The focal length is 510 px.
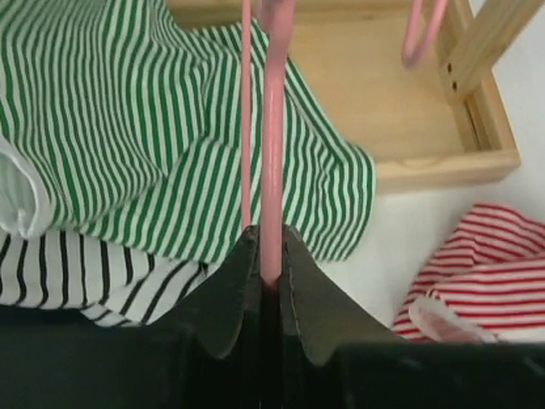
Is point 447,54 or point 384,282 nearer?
point 384,282

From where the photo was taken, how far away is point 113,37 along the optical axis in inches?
16.16

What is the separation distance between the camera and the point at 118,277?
39.5 cm

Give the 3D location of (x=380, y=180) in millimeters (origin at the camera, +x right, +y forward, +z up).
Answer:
(103, 491, 24)

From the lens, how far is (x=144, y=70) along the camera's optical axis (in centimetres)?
42.9

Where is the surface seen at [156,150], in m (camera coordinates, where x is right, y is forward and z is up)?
(-0.095, 0.416, 0.045)

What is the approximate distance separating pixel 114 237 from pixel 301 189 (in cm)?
16.1

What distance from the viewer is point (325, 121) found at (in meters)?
0.55

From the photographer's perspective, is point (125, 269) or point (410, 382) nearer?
point (410, 382)

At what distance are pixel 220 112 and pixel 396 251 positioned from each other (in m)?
0.22

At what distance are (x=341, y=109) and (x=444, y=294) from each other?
22.9 centimetres

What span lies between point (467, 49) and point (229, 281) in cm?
49.8

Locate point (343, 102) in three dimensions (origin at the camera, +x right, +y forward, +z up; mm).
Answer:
(79, 565, 113)

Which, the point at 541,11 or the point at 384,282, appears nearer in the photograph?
the point at 384,282

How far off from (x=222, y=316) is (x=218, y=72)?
41.2cm

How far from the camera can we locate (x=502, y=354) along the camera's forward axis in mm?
34

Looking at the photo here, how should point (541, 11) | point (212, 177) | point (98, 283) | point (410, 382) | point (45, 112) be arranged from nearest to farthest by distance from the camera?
point (410, 382) → point (45, 112) → point (98, 283) → point (212, 177) → point (541, 11)

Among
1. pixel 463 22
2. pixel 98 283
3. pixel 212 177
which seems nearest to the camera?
pixel 98 283

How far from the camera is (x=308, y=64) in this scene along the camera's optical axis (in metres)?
0.58

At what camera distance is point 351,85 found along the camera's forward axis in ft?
1.88

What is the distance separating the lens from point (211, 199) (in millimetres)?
424

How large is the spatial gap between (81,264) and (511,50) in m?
0.54

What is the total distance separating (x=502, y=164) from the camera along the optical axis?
0.50 meters
